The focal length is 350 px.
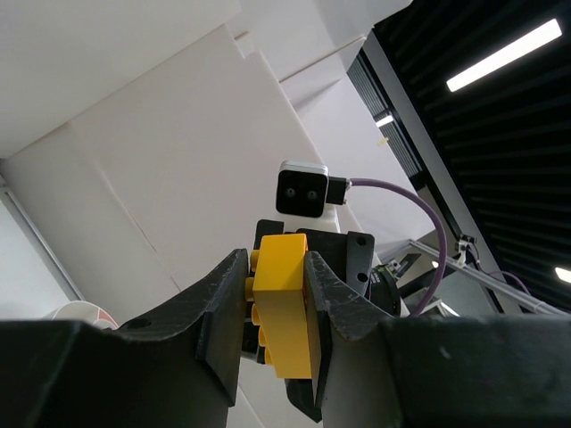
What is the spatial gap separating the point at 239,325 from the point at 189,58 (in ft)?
2.271

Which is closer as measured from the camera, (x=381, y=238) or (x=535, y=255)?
(x=381, y=238)

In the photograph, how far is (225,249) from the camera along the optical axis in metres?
0.735

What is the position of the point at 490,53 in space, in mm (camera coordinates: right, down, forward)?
(1484, -1212, 2534)

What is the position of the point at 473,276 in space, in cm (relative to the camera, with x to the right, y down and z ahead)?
(73.8, 23.0, 138.1)

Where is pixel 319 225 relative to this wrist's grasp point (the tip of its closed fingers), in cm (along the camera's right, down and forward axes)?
(3.3, -1.1, 14.9)

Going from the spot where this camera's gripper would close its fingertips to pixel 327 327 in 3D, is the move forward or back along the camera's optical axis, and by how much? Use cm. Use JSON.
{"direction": "back", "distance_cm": 7.7}

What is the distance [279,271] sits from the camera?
0.450 ft

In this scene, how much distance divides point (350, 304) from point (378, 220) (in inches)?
76.22

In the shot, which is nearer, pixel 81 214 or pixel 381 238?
pixel 81 214

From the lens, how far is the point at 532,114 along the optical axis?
2487 mm

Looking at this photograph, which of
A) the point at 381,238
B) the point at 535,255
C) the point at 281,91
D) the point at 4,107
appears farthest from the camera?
the point at 535,255

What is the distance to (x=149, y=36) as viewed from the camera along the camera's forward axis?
57.8 cm

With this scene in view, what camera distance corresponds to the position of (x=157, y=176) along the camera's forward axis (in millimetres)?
714

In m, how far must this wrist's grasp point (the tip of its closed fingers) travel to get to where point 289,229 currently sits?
0.147

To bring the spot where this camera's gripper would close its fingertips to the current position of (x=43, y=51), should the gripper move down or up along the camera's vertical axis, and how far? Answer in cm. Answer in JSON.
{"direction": "up", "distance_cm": 24.4}

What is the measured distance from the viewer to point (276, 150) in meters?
0.716

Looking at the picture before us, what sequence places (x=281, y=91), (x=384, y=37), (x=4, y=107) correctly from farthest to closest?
(x=384, y=37) > (x=281, y=91) > (x=4, y=107)

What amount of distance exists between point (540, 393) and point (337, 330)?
3.7 cm

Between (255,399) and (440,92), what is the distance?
3443 mm

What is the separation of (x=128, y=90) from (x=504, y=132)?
3.038 meters

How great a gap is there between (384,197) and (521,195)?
1.872m

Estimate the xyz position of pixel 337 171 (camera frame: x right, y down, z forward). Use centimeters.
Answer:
(27.9, -26.7, 196.7)

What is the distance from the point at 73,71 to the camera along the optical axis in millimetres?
551

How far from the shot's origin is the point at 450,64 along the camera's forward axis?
3.027 metres

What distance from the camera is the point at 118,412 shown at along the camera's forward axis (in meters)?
0.045
